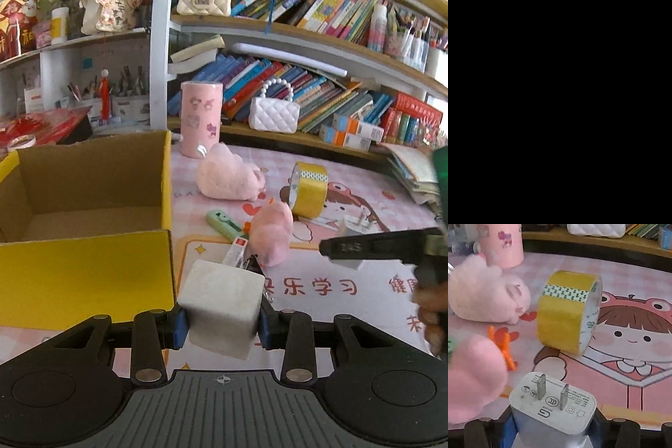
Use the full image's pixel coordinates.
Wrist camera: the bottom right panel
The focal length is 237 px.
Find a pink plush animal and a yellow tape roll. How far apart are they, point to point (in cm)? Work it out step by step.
Pink plush animal: pixel (483, 295), depth ≈ 26.9 cm
Yellow tape roll: pixel (564, 316), depth ≈ 21.2 cm
Offset in the image plane ≈ 9.9 cm
Depth offset = 26.9 - 21.2 = 5.7 cm
Distance = √(offset in the image plane² + depth offset²) = √(9.9² + 5.7²) = 11.4 cm
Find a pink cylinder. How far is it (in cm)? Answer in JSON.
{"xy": [499, 226], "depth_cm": 37.8}
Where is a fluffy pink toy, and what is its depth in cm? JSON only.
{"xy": [468, 387], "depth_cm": 17.6}
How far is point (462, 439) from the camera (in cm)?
8.4
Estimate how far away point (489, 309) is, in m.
0.278
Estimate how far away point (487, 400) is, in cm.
19.6
